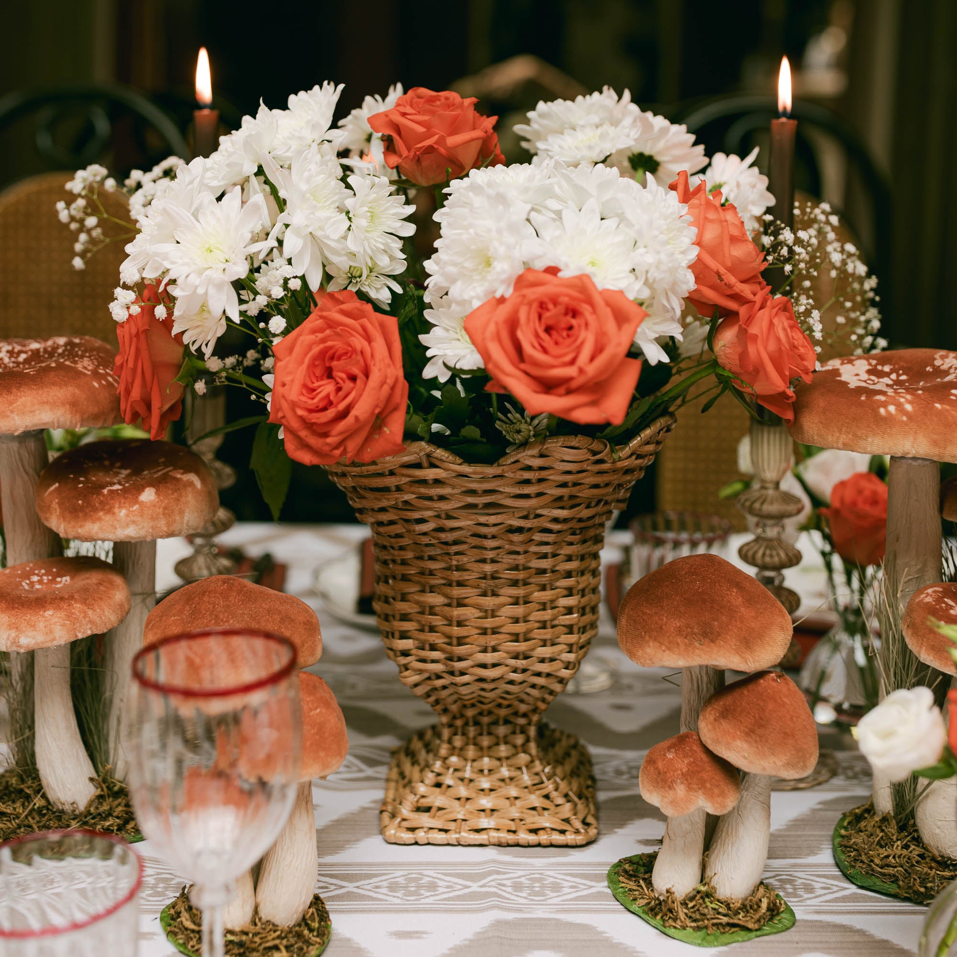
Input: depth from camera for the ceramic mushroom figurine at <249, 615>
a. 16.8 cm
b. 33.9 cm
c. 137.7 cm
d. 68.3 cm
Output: d. 68.3 cm
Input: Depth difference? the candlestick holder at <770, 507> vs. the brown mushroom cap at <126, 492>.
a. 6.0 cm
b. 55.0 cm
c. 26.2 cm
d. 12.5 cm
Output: d. 12.5 cm
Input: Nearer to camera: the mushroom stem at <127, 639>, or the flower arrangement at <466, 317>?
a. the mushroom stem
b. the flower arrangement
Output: b. the flower arrangement
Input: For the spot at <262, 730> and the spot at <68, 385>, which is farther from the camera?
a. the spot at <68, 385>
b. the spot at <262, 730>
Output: a. the spot at <68, 385>
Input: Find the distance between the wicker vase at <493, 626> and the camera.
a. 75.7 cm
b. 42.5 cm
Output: a. 75.7 cm
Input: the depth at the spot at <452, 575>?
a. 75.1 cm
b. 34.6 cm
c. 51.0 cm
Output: a. 75.1 cm
